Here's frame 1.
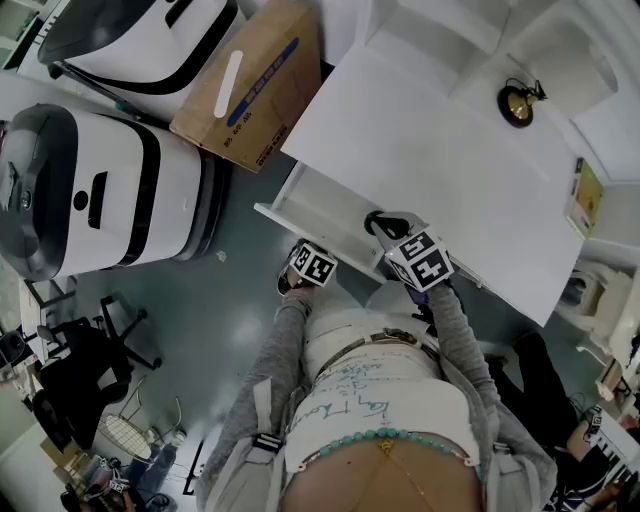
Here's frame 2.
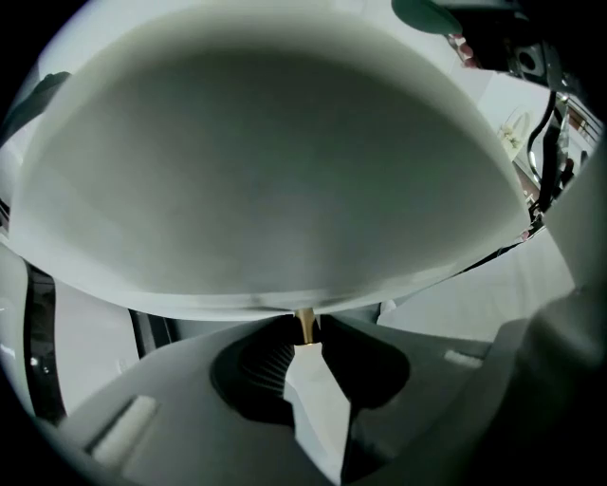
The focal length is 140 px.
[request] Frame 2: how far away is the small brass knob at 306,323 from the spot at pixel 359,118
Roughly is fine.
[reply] 11cm.
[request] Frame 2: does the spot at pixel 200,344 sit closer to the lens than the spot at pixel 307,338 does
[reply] Yes.
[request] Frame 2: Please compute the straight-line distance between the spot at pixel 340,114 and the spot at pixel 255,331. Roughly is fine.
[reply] 9cm.
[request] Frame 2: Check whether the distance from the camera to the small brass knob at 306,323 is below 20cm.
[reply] Yes.
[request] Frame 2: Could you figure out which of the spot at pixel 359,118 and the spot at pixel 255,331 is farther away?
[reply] The spot at pixel 255,331.
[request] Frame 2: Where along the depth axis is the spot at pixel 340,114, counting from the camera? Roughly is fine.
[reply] 3cm.
